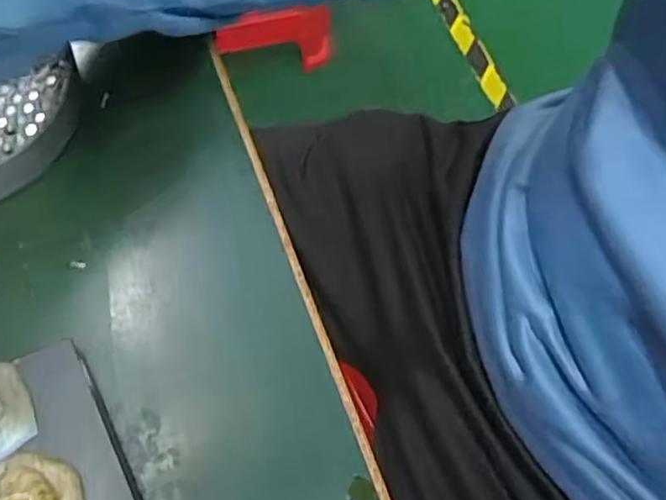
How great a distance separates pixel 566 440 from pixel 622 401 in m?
0.05

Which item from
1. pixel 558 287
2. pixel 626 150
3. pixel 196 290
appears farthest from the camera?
pixel 196 290

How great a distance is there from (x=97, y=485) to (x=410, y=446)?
275mm

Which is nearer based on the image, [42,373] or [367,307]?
[42,373]

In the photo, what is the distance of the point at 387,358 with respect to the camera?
0.46 m

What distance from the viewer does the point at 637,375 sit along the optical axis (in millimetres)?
319

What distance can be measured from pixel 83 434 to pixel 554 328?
10.07 inches

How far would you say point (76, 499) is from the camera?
0.617 ft

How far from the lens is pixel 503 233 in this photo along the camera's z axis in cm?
40.1

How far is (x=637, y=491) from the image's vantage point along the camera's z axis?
0.35 m

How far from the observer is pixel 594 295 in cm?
34.4

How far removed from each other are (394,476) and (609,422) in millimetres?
143

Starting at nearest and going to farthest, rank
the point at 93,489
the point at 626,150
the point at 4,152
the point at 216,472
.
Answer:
the point at 93,489
the point at 4,152
the point at 626,150
the point at 216,472

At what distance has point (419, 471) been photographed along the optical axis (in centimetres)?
42.3

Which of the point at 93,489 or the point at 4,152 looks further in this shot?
the point at 4,152

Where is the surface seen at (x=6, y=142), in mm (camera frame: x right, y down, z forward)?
(-137, -45, 253)

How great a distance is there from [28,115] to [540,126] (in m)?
0.30

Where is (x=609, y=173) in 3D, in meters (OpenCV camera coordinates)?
(0.134, -0.037, 0.330)

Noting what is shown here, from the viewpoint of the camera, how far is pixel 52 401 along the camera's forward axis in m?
0.21

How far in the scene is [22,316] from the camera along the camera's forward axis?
0.24 meters

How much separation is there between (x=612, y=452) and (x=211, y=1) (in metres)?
0.30

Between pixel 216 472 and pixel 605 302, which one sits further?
pixel 216 472

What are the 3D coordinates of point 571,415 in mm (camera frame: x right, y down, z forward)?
(127, 90, 352)
